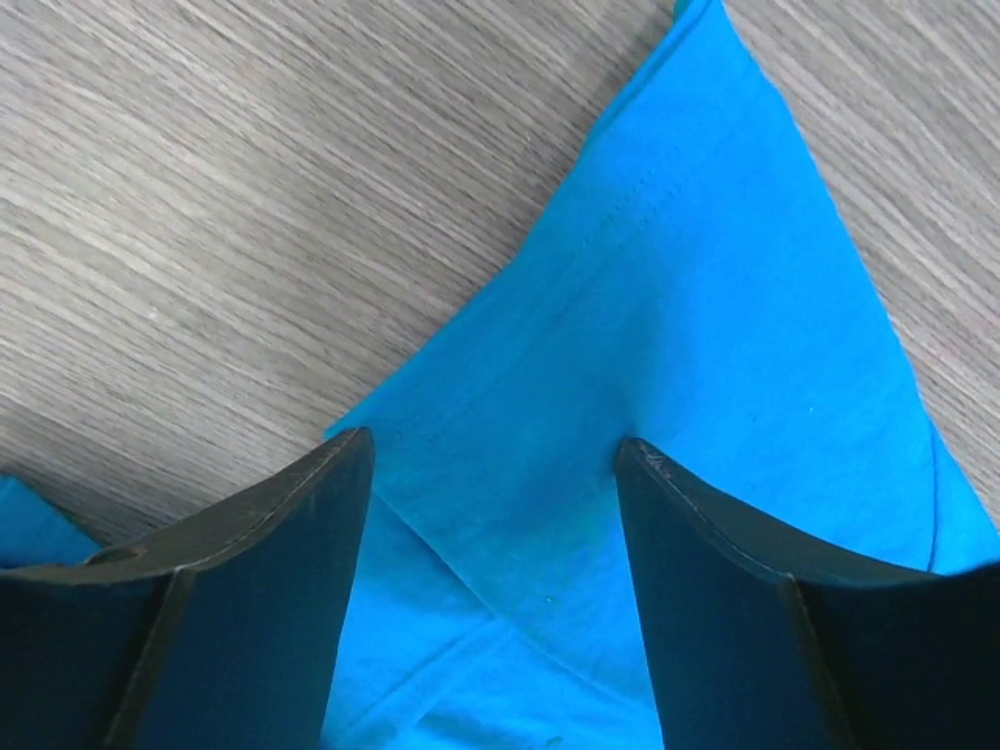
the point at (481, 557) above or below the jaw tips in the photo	Below
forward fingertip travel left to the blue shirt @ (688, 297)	1 inch
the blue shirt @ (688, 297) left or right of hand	Right
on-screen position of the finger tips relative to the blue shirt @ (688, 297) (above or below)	Below
